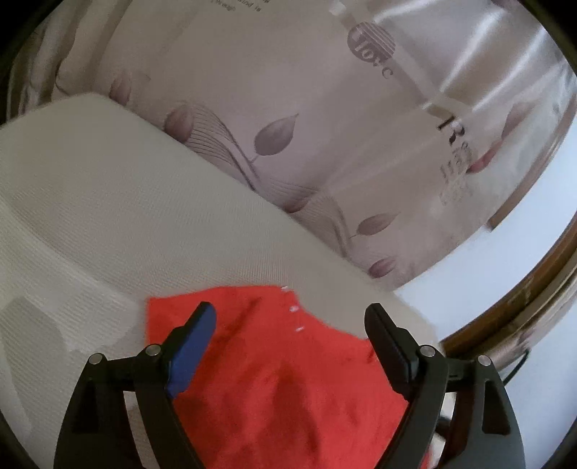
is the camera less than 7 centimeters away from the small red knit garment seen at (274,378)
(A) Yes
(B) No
(B)
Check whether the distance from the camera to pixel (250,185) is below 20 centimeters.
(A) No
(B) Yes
(A)
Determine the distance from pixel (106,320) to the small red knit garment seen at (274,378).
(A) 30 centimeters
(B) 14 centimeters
(B)
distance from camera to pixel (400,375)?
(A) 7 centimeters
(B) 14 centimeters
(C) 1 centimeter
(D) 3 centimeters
(A)
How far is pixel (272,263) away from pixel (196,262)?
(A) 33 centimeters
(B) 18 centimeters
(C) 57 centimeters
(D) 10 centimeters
(D)
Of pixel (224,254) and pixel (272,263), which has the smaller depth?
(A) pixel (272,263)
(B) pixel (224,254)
(B)
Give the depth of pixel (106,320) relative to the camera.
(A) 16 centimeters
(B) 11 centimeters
(B)
